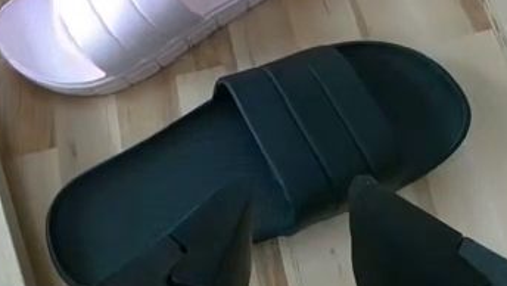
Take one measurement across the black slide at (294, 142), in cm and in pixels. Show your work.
Actual size ≈ 25.6 cm
Endpoints: (48, 225), (459, 88)
Size in the image = √((459 - 48)² + (225 - 88)²) = 433 px
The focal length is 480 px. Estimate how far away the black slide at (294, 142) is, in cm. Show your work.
Distance = focal length · actual size / size in the image = 480 · 25.6 / 433 = 28.4 cm
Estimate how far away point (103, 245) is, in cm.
27.5
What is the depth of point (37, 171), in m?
0.321
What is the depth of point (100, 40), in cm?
29.9
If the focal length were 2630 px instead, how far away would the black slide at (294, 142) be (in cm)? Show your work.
Distance = focal length · actual size / size in the image = 2630 · 25.6 / 433 = 155.5 cm
